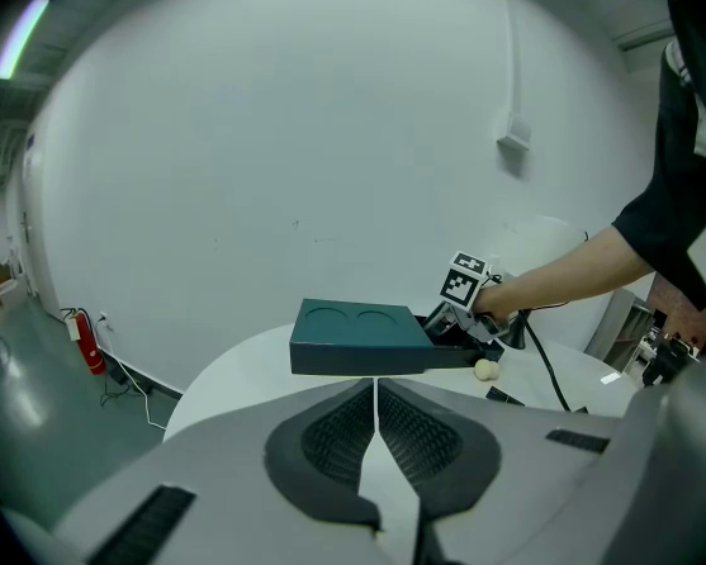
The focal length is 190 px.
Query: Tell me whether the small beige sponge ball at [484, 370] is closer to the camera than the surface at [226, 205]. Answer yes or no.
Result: yes
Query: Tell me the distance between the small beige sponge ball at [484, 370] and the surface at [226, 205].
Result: roughly 74 cm
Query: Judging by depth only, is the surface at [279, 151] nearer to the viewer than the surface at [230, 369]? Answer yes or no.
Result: no
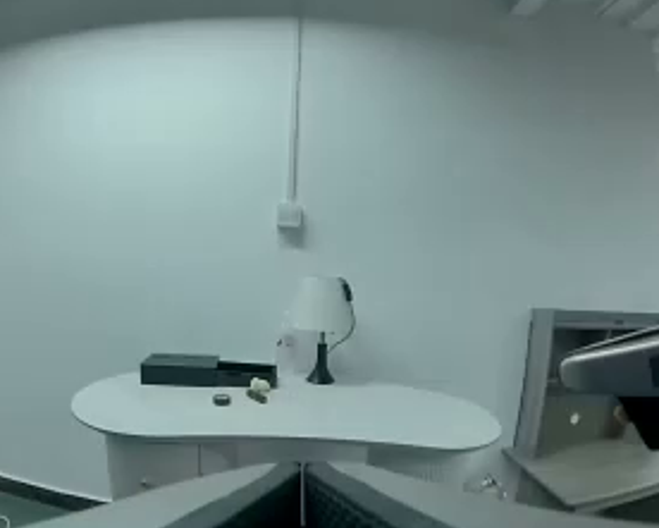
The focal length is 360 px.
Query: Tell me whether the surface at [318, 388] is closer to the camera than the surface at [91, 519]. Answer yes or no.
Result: no
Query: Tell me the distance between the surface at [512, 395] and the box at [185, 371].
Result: roughly 125 cm
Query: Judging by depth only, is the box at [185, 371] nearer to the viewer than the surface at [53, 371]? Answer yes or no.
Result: yes
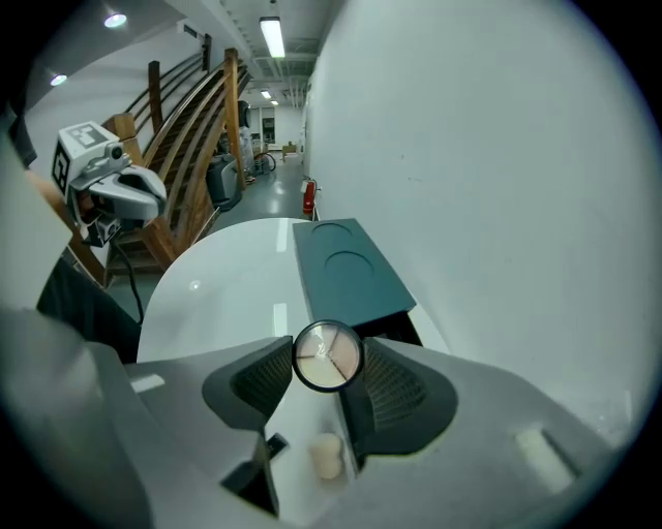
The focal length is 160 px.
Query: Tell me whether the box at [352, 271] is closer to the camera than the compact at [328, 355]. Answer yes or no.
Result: no
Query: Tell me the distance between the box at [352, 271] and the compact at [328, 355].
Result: roughly 16 cm
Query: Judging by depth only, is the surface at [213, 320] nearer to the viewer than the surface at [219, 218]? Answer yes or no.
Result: yes
